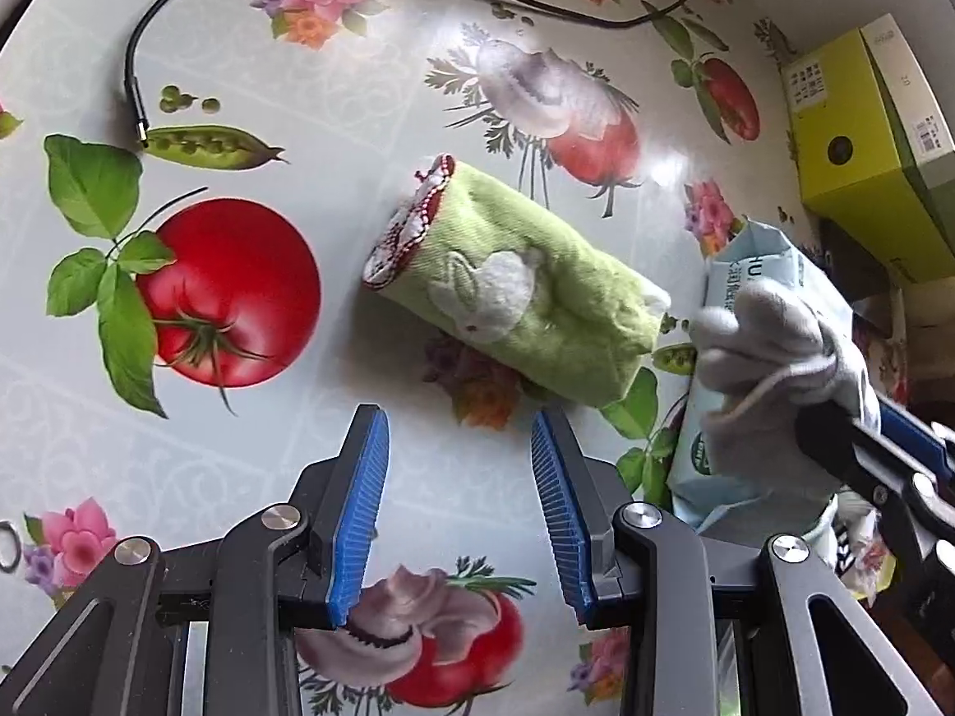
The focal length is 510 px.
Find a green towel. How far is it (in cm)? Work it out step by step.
Pixel: (474, 257)
Edge pixels: (483, 351), (559, 218)
Span in pixels = sqrt((559 - 483)**2 + (351 - 218)**2) = 153 px
Actual span ~ 5.5 cm
Distance from the camera = focal length * actual span / span in pixels = 510 * 5.5 / 153 = 18.3 cm
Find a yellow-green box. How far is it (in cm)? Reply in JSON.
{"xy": [876, 154], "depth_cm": 27.1}
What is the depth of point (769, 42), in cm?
37.2
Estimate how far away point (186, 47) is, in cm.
16.9
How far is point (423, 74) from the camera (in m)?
0.212
